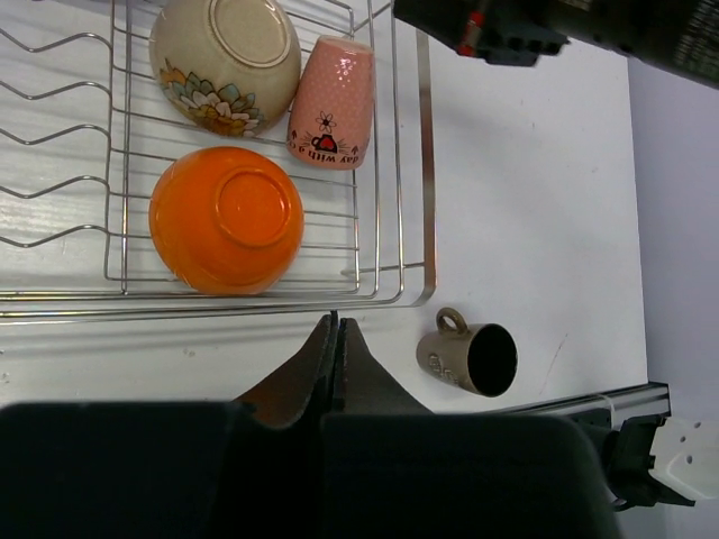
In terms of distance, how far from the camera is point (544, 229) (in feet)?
1.952

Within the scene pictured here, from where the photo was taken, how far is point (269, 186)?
30.8cm

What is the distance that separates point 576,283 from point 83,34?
2.063 ft

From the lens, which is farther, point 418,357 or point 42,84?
point 418,357

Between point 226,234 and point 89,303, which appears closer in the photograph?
point 226,234

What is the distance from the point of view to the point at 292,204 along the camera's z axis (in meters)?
0.318

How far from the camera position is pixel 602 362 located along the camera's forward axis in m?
0.645

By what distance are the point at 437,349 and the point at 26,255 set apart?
0.340m

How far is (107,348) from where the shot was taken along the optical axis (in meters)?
0.319

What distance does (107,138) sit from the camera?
329 millimetres

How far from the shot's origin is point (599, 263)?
65.9cm

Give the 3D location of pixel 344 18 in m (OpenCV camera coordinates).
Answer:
(-0.014, -0.262, 0.450)

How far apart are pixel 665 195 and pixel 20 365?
0.897 m

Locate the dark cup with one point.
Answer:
(470, 356)

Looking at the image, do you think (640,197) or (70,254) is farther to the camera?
(640,197)

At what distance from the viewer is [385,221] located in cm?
45.8

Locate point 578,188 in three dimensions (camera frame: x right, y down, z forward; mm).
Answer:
(326, -125, 647)

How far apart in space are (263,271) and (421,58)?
0.216 metres
